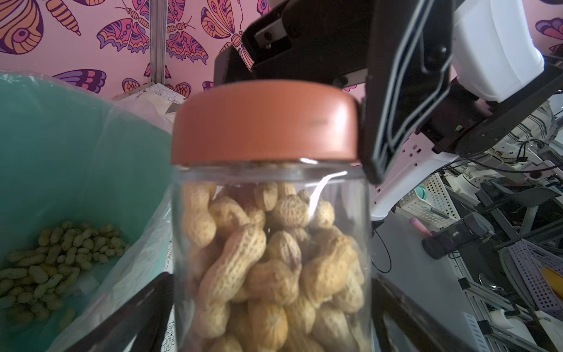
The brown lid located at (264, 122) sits 6.0 cm from the camera.
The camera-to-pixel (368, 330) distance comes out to 7.5 cm.
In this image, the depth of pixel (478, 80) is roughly 22.7 cm.
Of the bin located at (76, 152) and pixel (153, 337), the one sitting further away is the bin located at (76, 152).
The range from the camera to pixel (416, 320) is 6.7 cm.
